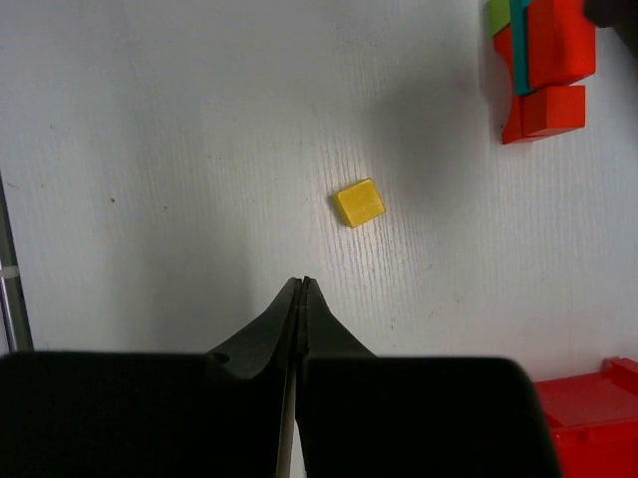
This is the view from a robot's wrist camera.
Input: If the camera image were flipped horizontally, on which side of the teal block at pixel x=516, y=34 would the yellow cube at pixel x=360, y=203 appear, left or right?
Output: Right
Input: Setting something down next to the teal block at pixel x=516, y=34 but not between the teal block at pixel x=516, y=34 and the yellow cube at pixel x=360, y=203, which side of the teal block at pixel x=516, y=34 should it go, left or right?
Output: Right
